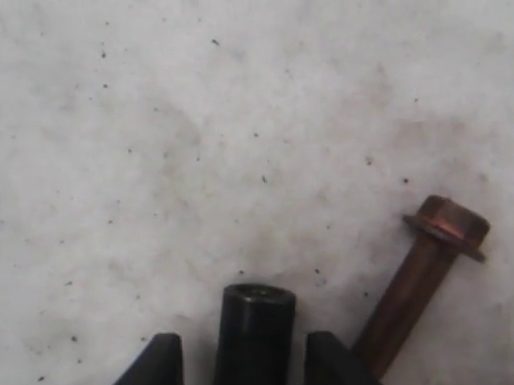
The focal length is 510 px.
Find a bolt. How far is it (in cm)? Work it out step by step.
Pixel: (451, 230)
Opposite edges: (362, 331), (468, 210)
Span in the image = sqrt((468 - 362)^2 + (331 - 210)^2) = 161 px
Actual span: about 3.8 cm
Distance from the camera = focal length * actual span / span in the image = 510 * 3.8 / 161 = 12.0 cm
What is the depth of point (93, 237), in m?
0.132
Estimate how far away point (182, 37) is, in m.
0.129
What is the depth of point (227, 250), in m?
0.132
